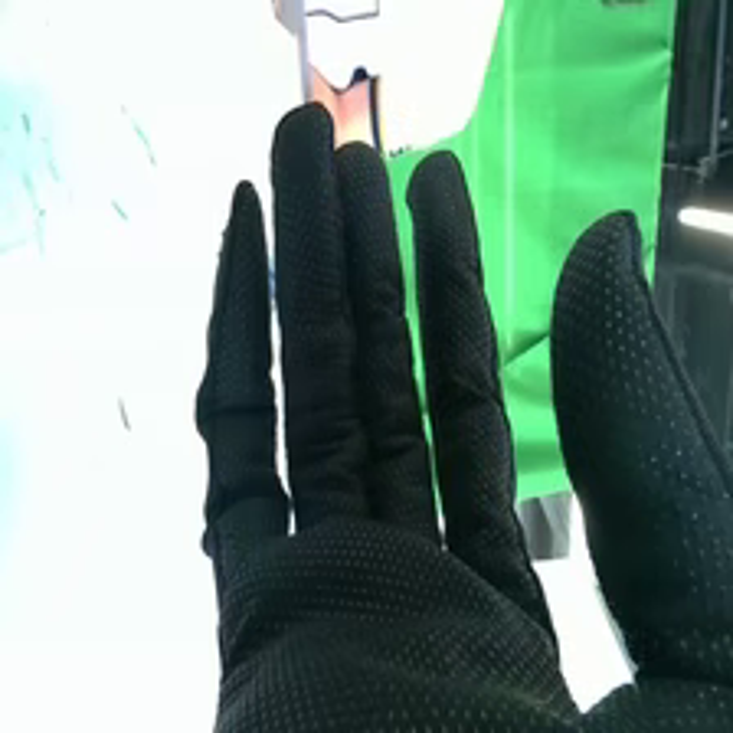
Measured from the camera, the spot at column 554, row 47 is 118.3 cm away.
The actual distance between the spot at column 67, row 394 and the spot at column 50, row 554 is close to 3.2 cm.
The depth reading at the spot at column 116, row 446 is 15.2 cm.
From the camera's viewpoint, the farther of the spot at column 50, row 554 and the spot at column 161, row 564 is the spot at column 161, row 564.
